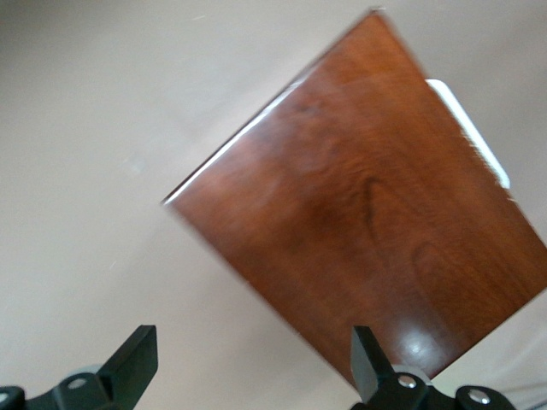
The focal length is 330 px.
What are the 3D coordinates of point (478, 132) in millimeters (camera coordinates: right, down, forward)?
(324, -122, 526)

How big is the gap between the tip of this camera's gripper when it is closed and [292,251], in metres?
0.161

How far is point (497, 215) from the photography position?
0.330m

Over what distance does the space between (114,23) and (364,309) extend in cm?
49.2

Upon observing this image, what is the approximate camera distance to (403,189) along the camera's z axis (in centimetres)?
31.6

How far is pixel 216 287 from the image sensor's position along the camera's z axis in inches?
21.52

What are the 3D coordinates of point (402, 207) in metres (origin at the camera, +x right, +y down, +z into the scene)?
(0.123, -0.001, 0.320)

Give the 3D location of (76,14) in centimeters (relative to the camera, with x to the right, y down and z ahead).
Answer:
(-27.3, -26.5, 44.9)

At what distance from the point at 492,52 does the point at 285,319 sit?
0.504 meters

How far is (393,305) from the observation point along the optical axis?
1.122 feet

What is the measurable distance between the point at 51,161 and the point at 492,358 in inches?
33.06

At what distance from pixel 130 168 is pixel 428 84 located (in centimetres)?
41.2

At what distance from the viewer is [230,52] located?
474 millimetres

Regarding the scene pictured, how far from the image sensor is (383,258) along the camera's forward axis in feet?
1.081

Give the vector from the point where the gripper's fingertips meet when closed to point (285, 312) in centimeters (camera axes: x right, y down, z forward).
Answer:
(1.9, 4.3, 17.1)

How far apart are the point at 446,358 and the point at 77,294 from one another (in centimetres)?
53.6

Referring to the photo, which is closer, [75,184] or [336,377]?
[75,184]

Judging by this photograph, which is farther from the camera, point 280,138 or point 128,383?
point 280,138

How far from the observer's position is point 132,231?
0.516m

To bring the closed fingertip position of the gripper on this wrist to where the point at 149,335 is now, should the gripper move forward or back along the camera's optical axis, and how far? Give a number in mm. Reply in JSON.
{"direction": "back", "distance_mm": 23}

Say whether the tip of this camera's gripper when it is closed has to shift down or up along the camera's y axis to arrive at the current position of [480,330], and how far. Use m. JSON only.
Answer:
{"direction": "down", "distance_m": 0.070}

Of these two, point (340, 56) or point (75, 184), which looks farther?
point (75, 184)

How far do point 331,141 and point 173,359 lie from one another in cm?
47.4

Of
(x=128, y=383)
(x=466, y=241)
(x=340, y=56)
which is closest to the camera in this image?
(x=128, y=383)

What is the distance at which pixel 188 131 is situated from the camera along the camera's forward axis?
19.38 inches

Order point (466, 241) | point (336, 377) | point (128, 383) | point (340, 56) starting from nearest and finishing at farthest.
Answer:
point (128, 383), point (340, 56), point (466, 241), point (336, 377)

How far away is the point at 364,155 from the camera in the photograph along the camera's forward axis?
30.7 centimetres
